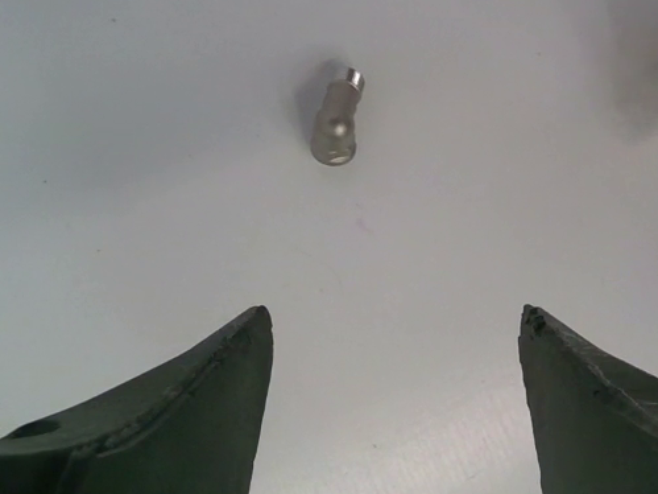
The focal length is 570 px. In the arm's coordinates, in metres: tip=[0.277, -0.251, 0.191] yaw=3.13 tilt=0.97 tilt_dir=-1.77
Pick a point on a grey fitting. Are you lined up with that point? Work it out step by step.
Grey fitting: at (336, 118)
Where the gripper would land if it went straight down: (319, 303)
Error right in the picture ≈ 0.006 m
Error up in the picture ≈ 0.099 m
Picture right, in the arm's axes = (cos(yaw), sin(yaw)) = (cos(3.13), sin(3.13)) = (-1.000, 0.012)
Picture up, in the arm's axes = (-sin(yaw), cos(yaw)) = (-0.012, -1.000)
Move = error right × picture right + error up × picture up = 0.006 × (-1.000, 0.012) + 0.099 × (-0.012, -1.000) = (-0.007, -0.099) m
Target = tip + move = (0.277, -0.251) + (-0.007, -0.099) = (0.270, -0.350) m
Distance to move = √((-0.007)² + (-0.099)²) = 0.099 m
Lined up (within 0.02 m)? 0.099 ≥ 0.02, so no
